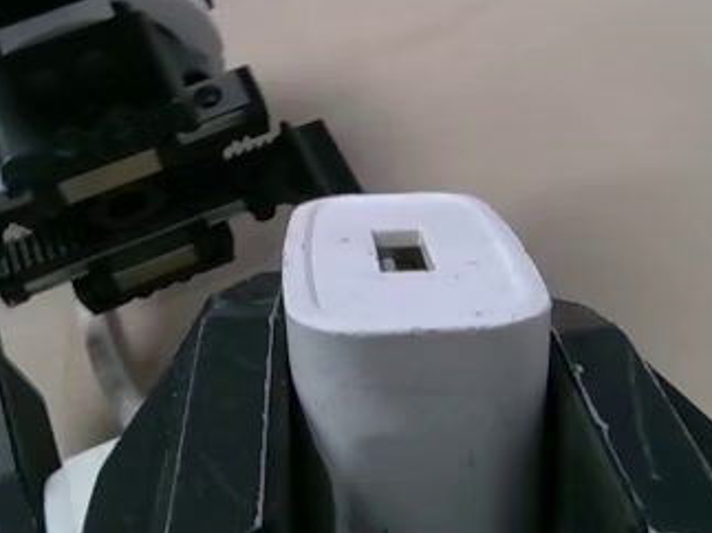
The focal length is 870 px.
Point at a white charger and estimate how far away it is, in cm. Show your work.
Position in the image: (415, 296)
Endpoints: (318, 455), (538, 455)
Apparent span = 538 - 318 = 220 px
True span ≈ 1.8 cm
Distance from the camera = focal length * true span / apparent span = 870 * 1.8 / 220 = 7.1 cm
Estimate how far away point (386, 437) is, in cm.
6.8
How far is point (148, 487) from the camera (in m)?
0.06
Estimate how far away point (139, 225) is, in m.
0.18
